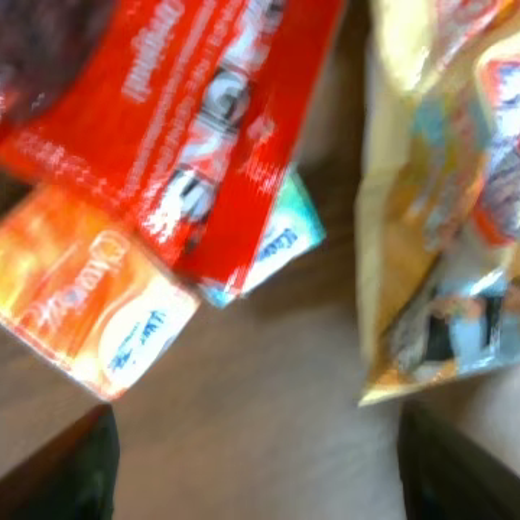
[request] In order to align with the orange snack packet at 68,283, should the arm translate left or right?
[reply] left
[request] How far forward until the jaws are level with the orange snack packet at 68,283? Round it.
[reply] 8 cm
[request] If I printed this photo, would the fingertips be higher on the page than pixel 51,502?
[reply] yes
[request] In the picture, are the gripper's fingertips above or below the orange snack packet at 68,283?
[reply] below
